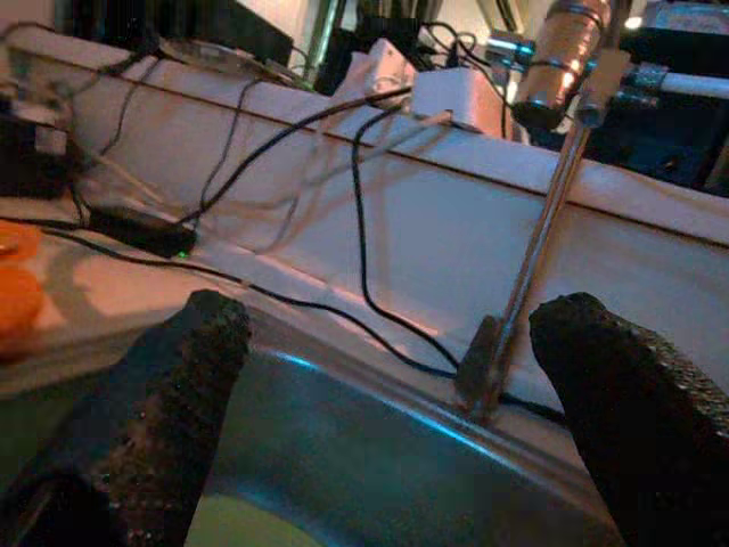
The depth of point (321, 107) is 48.4 centimeters.
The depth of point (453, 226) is 43.8 centimeters.
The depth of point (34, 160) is 64.4 centimeters.
